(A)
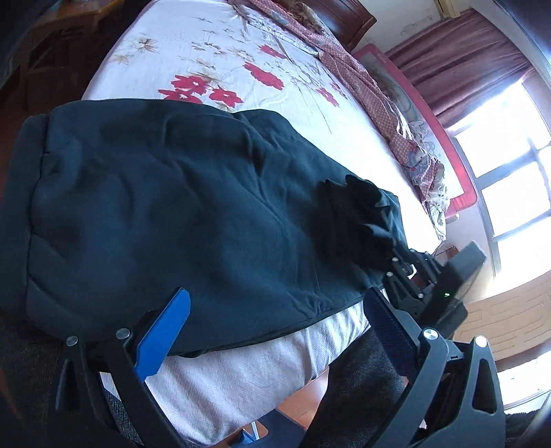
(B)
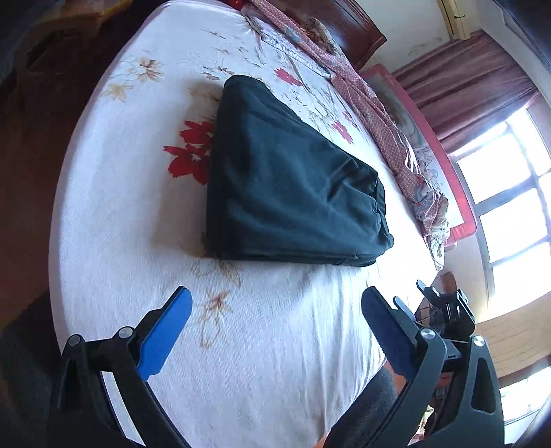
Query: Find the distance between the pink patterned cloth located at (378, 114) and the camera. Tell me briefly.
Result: Approximately 86.6 centimeters.
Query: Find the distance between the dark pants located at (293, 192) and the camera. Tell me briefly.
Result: Estimated at 20.5 centimeters.
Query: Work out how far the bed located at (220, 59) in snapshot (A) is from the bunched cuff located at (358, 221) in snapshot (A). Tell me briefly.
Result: Roughly 36.8 centimeters.
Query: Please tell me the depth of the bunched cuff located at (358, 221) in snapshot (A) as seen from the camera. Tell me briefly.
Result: 27.8 centimeters from the camera.
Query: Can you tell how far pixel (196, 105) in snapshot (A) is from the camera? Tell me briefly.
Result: About 18.6 centimeters from the camera.
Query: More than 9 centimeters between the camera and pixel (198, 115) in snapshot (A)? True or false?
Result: True
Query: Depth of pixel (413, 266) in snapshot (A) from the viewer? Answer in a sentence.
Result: The depth is 25.3 centimeters.
